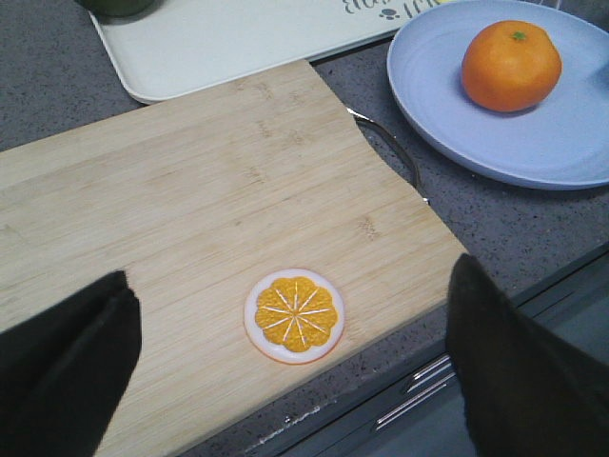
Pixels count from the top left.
The surface at (28, 411) appears at a camera distance of 70 millimeters.
Of the surface at (145, 306) and the surface at (306, 80), the camera is closer to the surface at (145, 306).
The distance from the camera to the surface at (225, 120) is 365 millimeters.
distance from the surface at (145, 306) to the surface at (225, 120) is roughly 158 millimeters
A string stretched from the surface at (218, 85) to the surface at (306, 80) would measure 74 millimeters.
Looking through the camera, the surface at (219, 42) is about 444 millimeters away.
The surface at (81, 126) and the surface at (28, 411) sit about 349 millimeters from each other.
